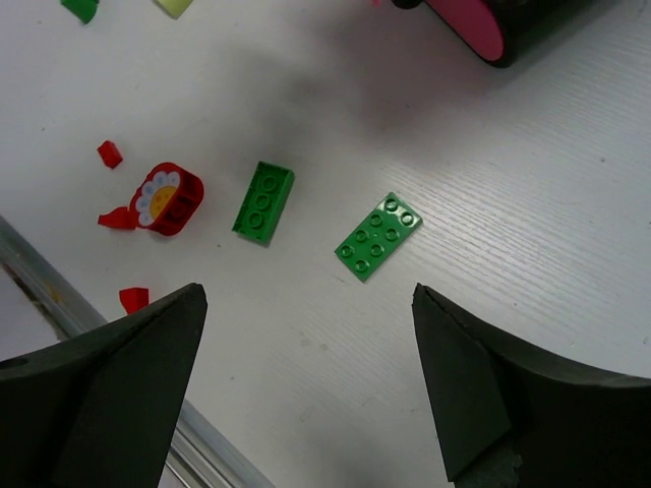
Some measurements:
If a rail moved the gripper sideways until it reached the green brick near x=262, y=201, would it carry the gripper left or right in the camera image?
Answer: left
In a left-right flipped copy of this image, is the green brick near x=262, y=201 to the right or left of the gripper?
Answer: right
